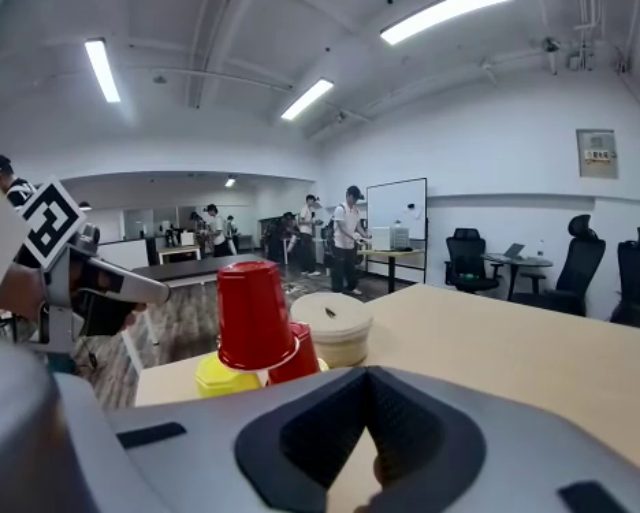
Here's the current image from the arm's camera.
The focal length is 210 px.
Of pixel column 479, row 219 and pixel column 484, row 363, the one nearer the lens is pixel column 484, row 363.
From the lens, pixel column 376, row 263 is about 3.6 m away.
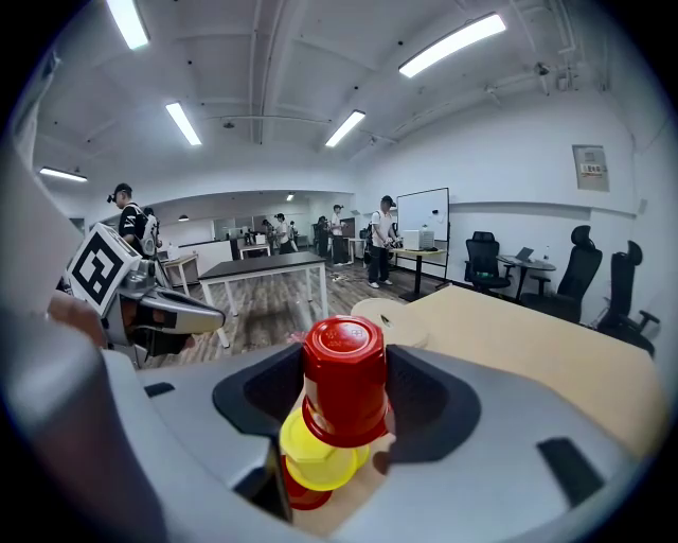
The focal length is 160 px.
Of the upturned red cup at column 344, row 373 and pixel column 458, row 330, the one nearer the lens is the upturned red cup at column 344, row 373.
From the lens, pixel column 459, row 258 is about 2.4 m away.
